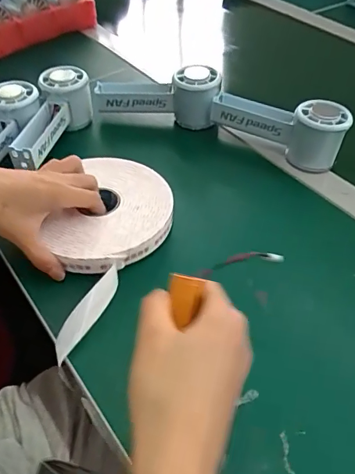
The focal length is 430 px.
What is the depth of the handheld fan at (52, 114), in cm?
48.8
